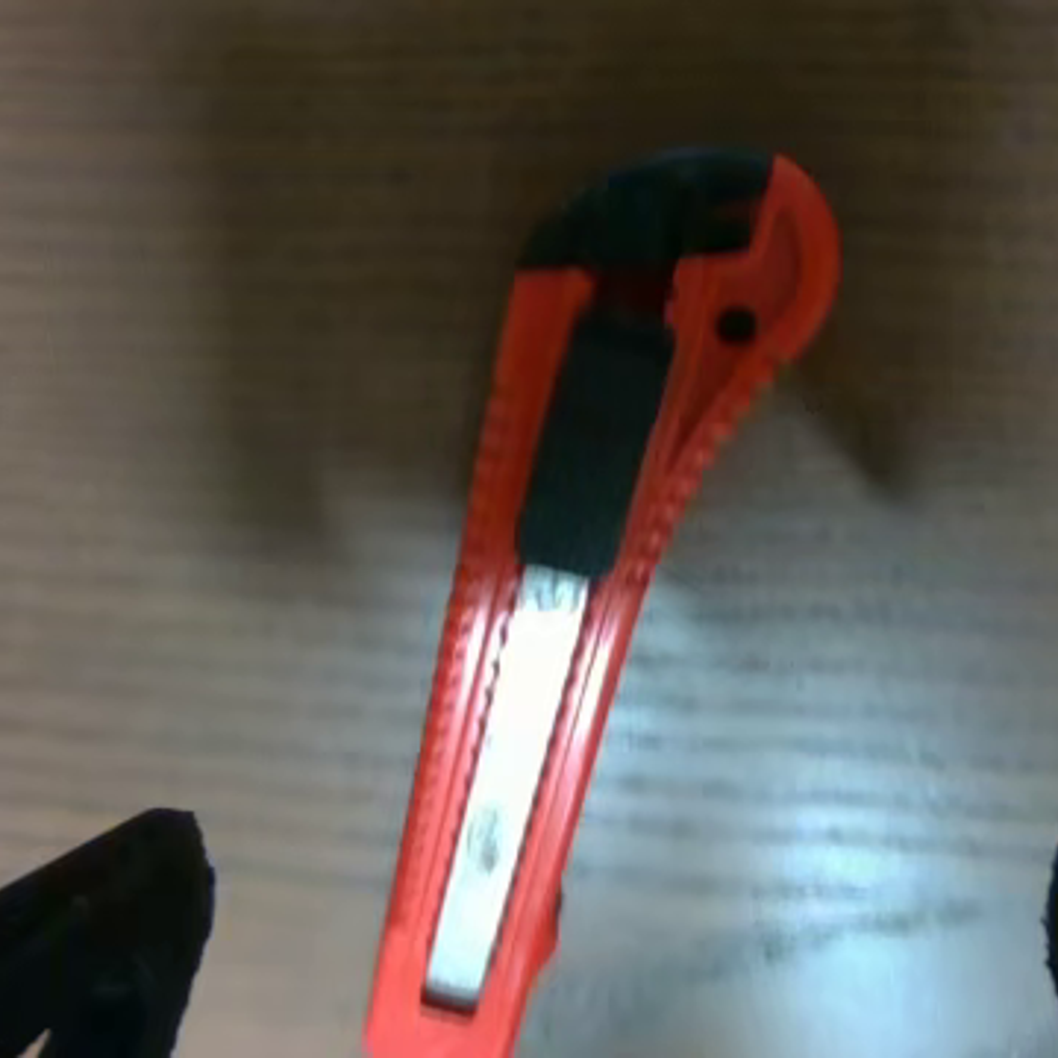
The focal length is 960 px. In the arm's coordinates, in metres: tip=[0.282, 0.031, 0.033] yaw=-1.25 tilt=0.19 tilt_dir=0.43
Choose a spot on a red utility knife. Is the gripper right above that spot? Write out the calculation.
Red utility knife: at (677, 274)
Going straight down, the gripper lands at: (616, 707)
Gap right in the picture ≈ 0.007 m
Gap up in the picture ≈ 0.058 m
Picture right, in the arm's axes = (cos(yaw), sin(yaw)) = (cos(-1.25), sin(-1.25)) = (0.315, -0.949)
Picture up, in the arm's axes = (-sin(yaw), cos(yaw)) = (0.949, 0.315)
Move = gap right × picture right + gap up × picture up = 0.007 × (0.315, -0.949) + 0.058 × (0.949, 0.315) = (0.057, 0.012) m
Goal = tip + move = (0.282, 0.031) + (0.057, 0.012) = (0.339, 0.043) m
Length of the move = √(0.057² + 0.012²) = 0.058 m
Lined up (within 0.02 m)? 0.058 ≥ 0.02, so no
